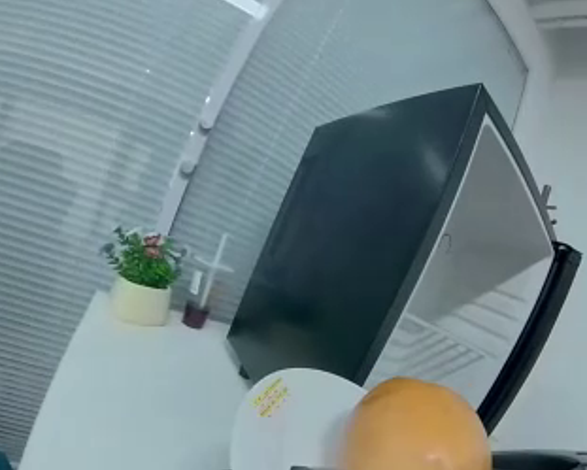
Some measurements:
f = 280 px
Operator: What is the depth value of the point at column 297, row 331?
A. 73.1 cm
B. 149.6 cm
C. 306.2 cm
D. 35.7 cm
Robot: D
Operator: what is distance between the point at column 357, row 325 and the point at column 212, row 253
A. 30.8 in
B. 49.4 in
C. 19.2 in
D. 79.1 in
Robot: C
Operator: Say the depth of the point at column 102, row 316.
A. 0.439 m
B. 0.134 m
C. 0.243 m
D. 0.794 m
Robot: A
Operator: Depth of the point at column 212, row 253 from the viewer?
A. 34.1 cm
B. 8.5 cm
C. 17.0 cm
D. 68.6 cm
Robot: D
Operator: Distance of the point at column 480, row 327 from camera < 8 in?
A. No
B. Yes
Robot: A
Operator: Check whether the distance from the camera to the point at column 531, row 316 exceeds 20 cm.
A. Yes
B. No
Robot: A
